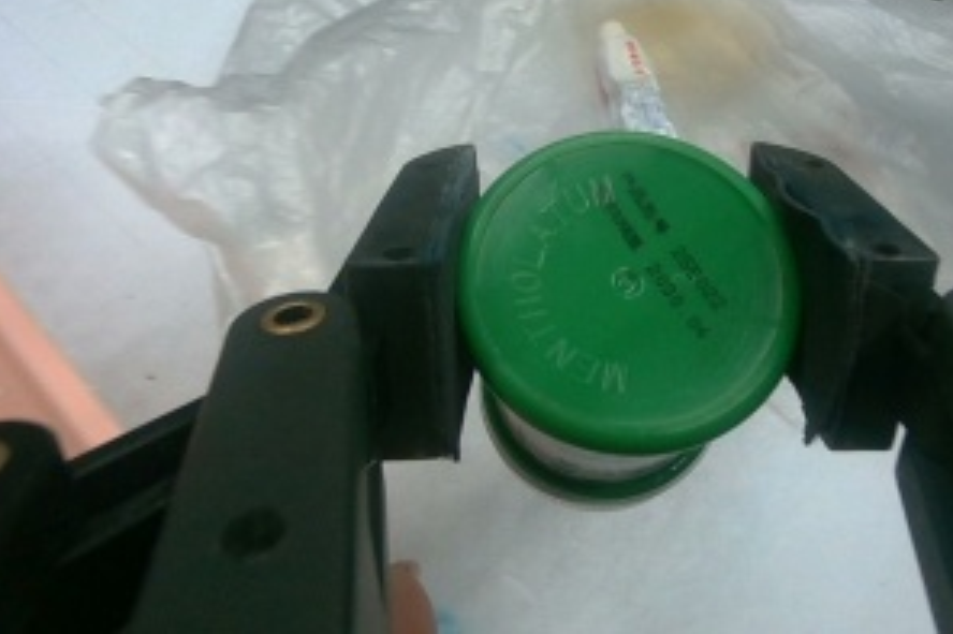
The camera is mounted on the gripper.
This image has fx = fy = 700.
Q: How far is the jar from me, looking through this camera?
A: 0.072m
Q: How wide does the jar measure?
A: 0.035m
